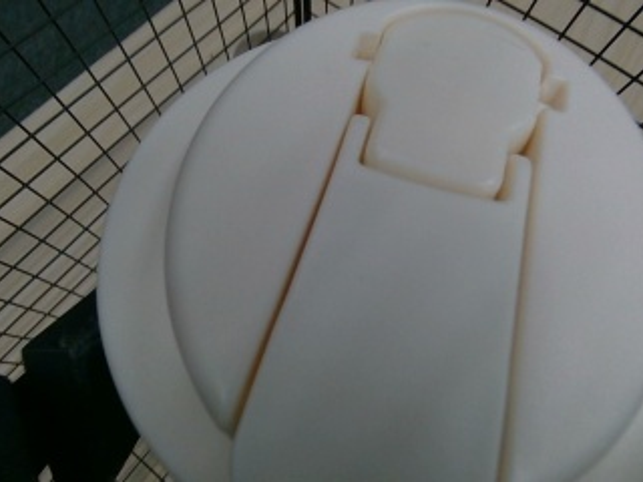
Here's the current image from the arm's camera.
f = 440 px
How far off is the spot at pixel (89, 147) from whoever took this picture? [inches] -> About 10.7 inches from the camera.
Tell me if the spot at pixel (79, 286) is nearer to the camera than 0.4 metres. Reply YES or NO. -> YES.
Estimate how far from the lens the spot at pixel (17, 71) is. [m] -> It's 1.052 metres away.
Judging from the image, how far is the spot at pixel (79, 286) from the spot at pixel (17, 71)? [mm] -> ~1081 millimetres
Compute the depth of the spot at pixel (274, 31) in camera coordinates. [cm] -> Looks like 30.0 centimetres.
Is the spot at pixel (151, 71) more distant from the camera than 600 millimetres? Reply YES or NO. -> NO.
